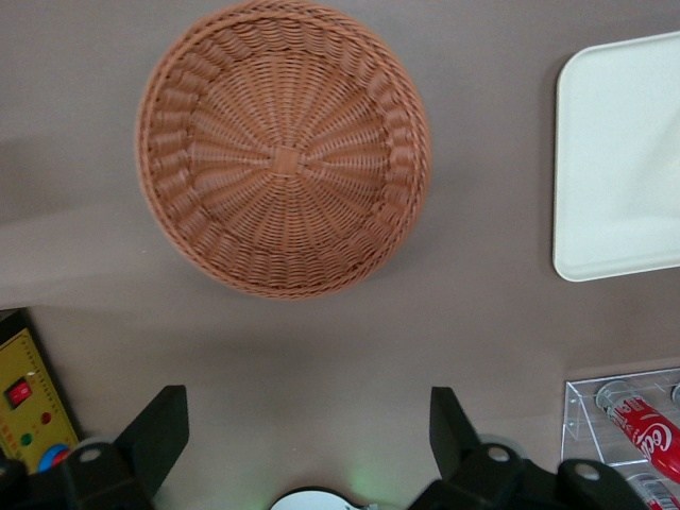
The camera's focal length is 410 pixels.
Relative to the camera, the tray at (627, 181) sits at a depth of 0.47m.
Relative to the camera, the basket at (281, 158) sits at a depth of 0.45m.
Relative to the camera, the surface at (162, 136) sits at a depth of 0.41m.
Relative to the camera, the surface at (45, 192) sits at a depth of 0.47m.
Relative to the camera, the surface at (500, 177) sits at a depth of 0.47m.
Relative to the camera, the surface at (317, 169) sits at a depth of 0.45m.
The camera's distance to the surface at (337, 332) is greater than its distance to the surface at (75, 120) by 0.10m.
